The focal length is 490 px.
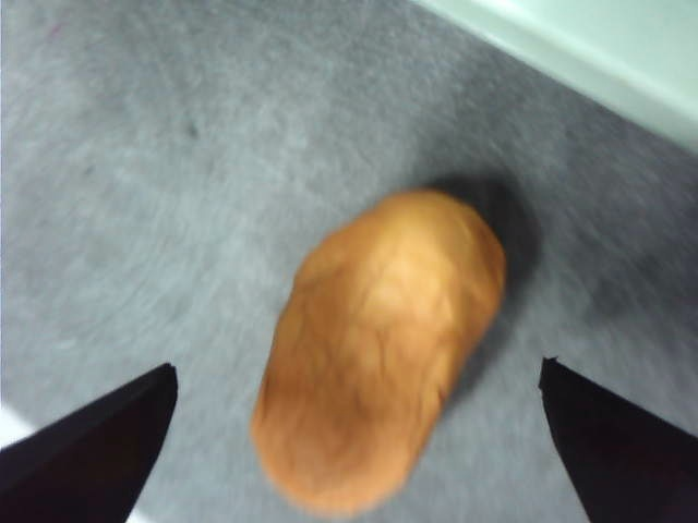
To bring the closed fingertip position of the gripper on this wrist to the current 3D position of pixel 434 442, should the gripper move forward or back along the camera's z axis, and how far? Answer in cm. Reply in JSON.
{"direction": "forward", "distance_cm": 3.6}

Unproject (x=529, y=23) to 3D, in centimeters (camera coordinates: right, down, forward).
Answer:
(3.2, -4.5, 9.3)

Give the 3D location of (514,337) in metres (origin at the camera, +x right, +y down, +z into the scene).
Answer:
(0.047, 0.023, 0.149)

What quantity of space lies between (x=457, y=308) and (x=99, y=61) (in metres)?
0.156

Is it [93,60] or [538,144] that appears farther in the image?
[93,60]

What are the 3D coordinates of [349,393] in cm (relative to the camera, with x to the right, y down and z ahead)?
(-0.2, 3.2, 11.7)

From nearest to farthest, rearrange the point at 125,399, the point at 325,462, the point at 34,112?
the point at 125,399 < the point at 325,462 < the point at 34,112

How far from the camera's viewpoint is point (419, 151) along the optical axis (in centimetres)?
15.0

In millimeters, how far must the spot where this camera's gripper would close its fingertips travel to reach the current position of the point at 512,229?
63

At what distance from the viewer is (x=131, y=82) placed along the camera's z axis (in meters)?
0.174

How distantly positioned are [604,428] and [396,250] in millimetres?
54

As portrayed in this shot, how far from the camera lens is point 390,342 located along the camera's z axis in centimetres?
11.2

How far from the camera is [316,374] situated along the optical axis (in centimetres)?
12.0

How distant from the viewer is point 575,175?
13.9cm

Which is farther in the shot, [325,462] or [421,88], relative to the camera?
[421,88]

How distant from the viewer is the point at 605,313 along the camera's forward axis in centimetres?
14.1

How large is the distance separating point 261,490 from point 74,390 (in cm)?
8.5

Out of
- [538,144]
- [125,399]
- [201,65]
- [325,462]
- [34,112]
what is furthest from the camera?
[34,112]

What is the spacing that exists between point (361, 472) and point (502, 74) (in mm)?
114

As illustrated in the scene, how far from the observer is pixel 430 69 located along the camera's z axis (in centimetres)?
14.7

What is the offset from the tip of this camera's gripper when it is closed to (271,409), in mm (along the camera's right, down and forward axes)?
(-23, 9, 4)

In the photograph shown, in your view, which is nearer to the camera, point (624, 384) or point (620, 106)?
point (620, 106)

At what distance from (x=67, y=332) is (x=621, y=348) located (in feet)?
0.644

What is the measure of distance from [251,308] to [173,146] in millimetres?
63

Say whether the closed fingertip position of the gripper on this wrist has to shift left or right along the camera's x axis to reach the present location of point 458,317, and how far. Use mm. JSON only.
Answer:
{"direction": "right", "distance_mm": 21}

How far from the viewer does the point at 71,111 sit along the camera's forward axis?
0.182 m

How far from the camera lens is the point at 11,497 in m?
0.072
